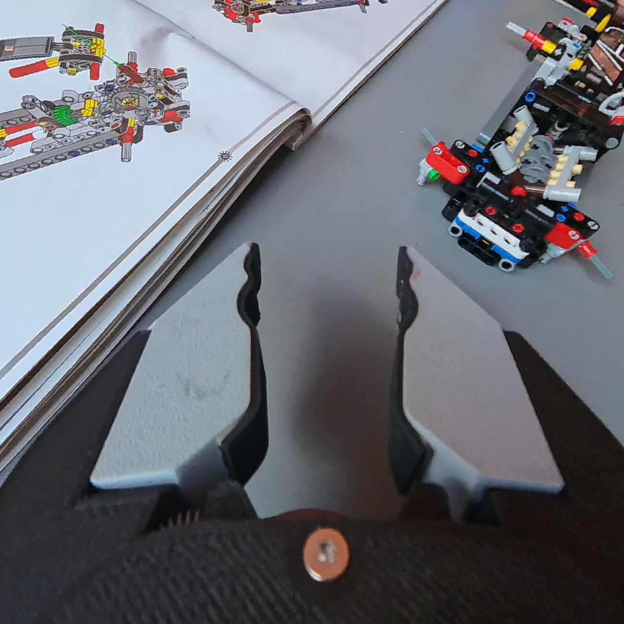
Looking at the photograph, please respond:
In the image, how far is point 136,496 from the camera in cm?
6.4

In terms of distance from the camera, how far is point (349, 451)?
159 millimetres

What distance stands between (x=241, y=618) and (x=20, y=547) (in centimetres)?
3.4

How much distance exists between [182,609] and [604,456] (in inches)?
2.65

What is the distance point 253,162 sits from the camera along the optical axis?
7.07 inches

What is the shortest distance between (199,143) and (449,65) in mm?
211

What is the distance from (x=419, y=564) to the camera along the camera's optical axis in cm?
5.1

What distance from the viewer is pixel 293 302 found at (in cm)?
18.1

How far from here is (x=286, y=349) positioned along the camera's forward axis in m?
0.172

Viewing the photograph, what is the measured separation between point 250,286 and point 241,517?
6.2cm

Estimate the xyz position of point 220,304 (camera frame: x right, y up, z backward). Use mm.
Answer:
(-23, 3, -102)

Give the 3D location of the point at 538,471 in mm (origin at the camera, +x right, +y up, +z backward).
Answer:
(37, -26, -64)

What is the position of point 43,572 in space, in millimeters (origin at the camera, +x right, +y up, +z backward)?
(-35, -34, -56)

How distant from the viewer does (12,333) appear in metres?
0.137

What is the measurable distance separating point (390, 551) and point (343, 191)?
0.186m

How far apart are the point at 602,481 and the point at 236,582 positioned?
57 mm

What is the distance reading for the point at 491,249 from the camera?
197 mm

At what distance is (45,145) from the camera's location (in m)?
0.165
